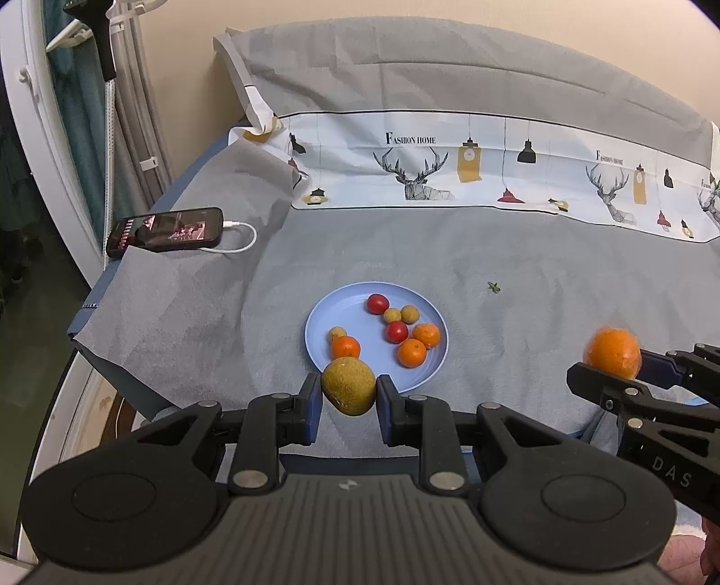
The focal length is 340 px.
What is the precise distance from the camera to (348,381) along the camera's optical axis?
140 millimetres

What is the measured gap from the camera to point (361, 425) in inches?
15.63

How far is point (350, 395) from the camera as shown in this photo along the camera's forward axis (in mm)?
137

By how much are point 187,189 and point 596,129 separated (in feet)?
3.328

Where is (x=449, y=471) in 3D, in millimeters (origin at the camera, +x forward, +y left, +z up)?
(63, -21, -36)

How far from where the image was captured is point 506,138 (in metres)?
0.719

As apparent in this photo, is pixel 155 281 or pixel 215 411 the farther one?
pixel 155 281

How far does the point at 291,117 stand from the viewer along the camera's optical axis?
2.291 ft

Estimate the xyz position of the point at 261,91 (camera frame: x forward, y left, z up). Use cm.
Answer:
(66.9, 21.6, 50.3)

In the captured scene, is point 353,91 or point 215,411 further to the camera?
point 353,91

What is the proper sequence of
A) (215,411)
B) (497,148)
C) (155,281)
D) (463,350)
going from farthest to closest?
(497,148)
(463,350)
(155,281)
(215,411)

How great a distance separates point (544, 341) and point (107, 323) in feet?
1.933

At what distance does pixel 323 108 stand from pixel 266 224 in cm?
36.7

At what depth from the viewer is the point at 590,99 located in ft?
2.027

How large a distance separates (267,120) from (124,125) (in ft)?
1.595

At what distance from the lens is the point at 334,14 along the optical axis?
2.147ft

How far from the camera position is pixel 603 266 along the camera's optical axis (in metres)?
0.583
